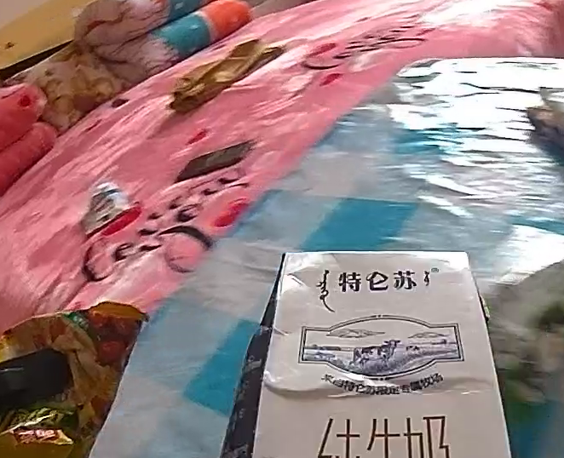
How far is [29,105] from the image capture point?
1.677 metres

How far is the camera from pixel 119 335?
19.4cm

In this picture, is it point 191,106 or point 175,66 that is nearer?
point 191,106

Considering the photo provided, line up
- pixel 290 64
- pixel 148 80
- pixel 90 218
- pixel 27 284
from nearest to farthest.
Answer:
pixel 27 284 → pixel 90 218 → pixel 290 64 → pixel 148 80

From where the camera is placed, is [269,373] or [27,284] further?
[27,284]

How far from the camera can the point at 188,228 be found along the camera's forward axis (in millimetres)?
661

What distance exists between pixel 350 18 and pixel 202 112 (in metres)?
0.574

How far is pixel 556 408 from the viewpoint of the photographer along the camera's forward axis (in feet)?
0.558

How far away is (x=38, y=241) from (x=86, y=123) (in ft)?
3.155

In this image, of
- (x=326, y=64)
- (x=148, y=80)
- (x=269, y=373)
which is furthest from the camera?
(x=148, y=80)

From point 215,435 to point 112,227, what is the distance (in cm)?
65.1

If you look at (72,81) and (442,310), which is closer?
(442,310)

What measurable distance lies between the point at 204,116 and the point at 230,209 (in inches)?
20.38

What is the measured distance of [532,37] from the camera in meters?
0.874

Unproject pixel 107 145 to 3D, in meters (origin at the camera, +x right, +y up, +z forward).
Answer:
(-0.472, 0.238, 1.364)

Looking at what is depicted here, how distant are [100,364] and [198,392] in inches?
2.99

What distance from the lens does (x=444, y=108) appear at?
16.02 inches

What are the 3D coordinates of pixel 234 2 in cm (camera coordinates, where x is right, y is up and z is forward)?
(-24.3, 105.4, 226.4)

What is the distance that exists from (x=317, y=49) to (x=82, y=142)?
82.0 cm

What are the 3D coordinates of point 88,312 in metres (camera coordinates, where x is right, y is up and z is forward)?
(-0.078, -0.030, 0.199)

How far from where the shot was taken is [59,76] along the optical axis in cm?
196.1

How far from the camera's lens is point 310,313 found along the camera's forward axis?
5.09 inches

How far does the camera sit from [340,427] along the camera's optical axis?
0.329 ft
